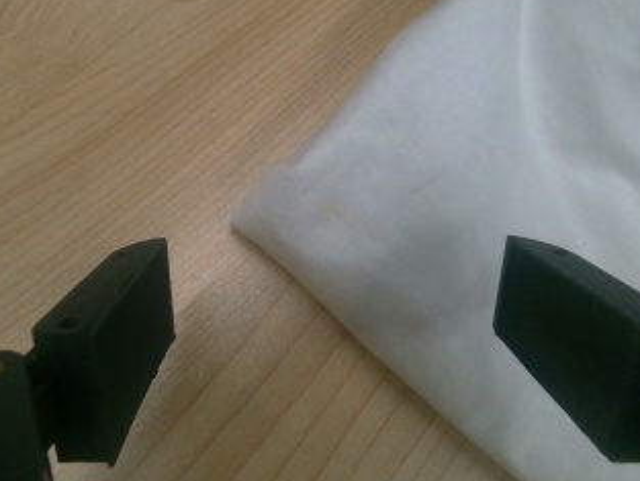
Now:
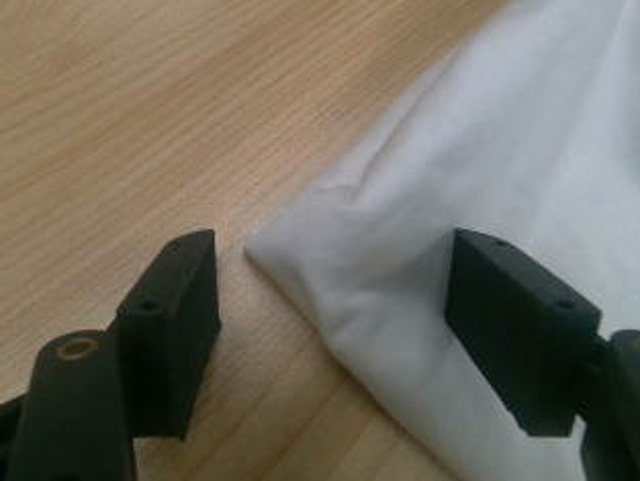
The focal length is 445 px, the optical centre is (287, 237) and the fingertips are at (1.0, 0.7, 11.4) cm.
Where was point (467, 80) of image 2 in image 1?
[399, 71]
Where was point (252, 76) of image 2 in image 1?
[230, 76]
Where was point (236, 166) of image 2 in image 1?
[219, 154]
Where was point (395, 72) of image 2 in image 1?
[350, 68]
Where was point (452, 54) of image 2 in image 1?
[387, 50]
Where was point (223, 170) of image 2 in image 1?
[209, 158]
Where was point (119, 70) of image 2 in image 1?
[117, 75]
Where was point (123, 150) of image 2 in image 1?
[125, 143]
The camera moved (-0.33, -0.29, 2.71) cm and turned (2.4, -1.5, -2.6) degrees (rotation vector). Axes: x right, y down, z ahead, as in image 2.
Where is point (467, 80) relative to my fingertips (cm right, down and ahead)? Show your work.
Match in image 1: (399, 71)
Lens distortion: small
With the camera's turn undone = (399, 71) rotated by (-2.4, 1.5, 2.6) degrees = (417, 96)
Shift in x = 417 - 467 = -50 px
Pixels from centre = 417 - 287 = 130 px
Depth = (focal length · move right - pixels from centre · move ahead) / shift = (445 · (-0.33) - 130 · 2.71) / (-50) = (-146.85 - 352.3) / (-50) = -499.15 / (-50) = 10.0 cm
Right of the camera = (x - centre x) · depth / focal length = (467 - 287) · 10.0 / 445 = 4.0 cm
Down from the camera = (y - centre y) · depth / focal length = (80 - 237) · 10.0 / 445 = -3.5 cm
Offset = (right, down, depth) - fingertips = (4.0, -3.5, 10.0) - (1.0, 0.7, 11.4) = (3.0, -4.2, -1.4) cm
Is that point where the fingertips would close? no
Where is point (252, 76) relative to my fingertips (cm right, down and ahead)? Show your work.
Match in image 1: (230, 76)
Lens distortion: small
With the camera's turn undone = (230, 76) rotated by (-2.4, 1.5, 2.6) degrees = (249, 95)
Shift in y = 95 - 76 = 19 px
Pixels from centre = 95 - 237 = -142 px
Depth = (focal length · move down - pixels from centre · move ahead) / shift = (445 · (-0.29) - (-142) · 2.71) / 19 = (-129.05 - (-384.82)) / 19 = 255.77 / 19 = 13.5 cm
Right of the camera = (x - centre x) · depth / focal length = (252 - 287) · 13.5 / 445 = -1.1 cm
Down from the camera = (y - centre y) · depth / focal length = (76 - 237) · 13.5 / 445 = -4.9 cm
Offset = (right, down, depth) - fingertips = (-1.1, -4.9, 13.5) - (1.0, 0.7, 11.4) = (-2.1, -5.6, 2.1) cm
Is that point where the fingertips would close? no
